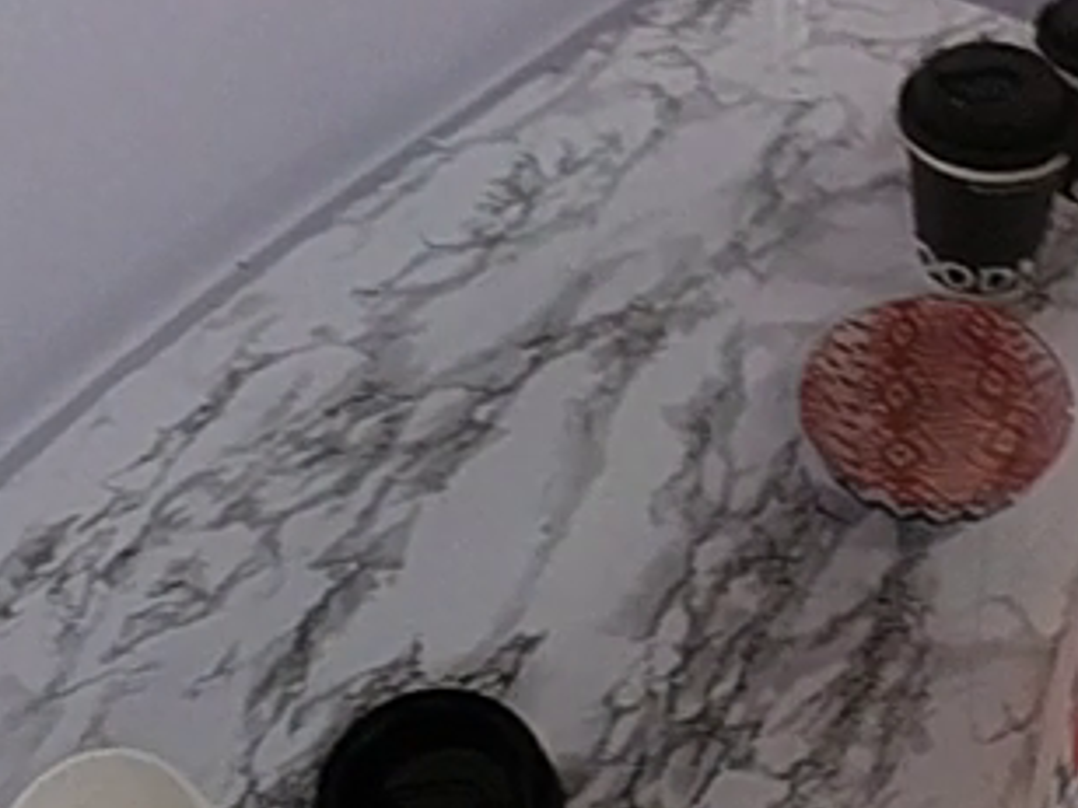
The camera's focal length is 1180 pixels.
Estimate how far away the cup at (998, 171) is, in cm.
55.5
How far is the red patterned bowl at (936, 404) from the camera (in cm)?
53.0
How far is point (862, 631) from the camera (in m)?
0.492
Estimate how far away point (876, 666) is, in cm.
48.2
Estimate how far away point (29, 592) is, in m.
0.544
